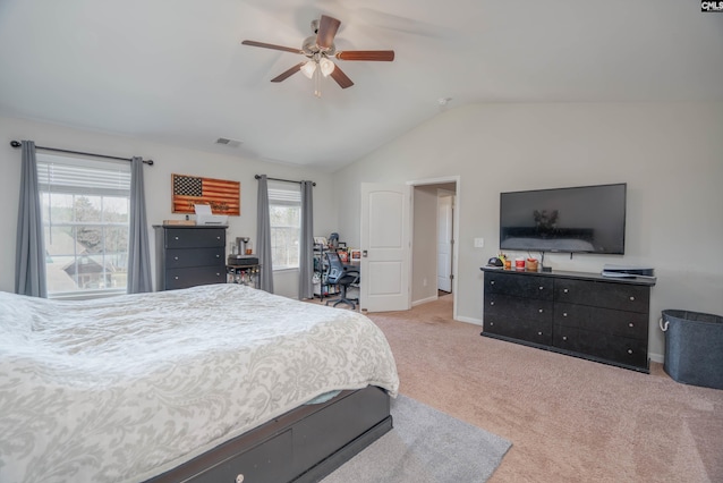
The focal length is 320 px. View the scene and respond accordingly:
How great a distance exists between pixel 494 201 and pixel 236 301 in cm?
345

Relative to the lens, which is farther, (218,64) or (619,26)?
(218,64)

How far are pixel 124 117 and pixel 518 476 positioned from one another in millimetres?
4860

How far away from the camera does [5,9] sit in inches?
88.2

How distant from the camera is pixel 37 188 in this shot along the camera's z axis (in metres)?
3.43

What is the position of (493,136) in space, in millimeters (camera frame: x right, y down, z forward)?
(1767, -1402, 4225)

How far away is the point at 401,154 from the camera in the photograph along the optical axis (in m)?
5.29

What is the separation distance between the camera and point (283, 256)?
229 inches

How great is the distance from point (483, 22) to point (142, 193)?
4.24 metres

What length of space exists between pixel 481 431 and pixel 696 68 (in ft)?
10.4

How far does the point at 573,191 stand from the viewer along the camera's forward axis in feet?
11.4

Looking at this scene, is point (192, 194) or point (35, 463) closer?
point (35, 463)

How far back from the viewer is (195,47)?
2767 millimetres

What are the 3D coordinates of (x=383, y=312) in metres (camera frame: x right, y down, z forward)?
(0.35, 1.12, 5.01)

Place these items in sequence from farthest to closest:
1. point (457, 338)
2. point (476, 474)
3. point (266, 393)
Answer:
point (457, 338) → point (476, 474) → point (266, 393)

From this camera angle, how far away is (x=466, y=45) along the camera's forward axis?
278 cm

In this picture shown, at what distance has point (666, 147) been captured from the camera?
123 inches

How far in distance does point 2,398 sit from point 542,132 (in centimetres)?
472

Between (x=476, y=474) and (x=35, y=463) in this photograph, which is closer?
(x=35, y=463)

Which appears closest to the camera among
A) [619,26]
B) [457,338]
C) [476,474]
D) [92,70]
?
[476,474]

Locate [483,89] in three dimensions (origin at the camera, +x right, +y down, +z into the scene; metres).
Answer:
(1.44, -1.79, 3.72)

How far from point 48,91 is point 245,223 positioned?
8.81 feet

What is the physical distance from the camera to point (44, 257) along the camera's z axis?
11.4 ft
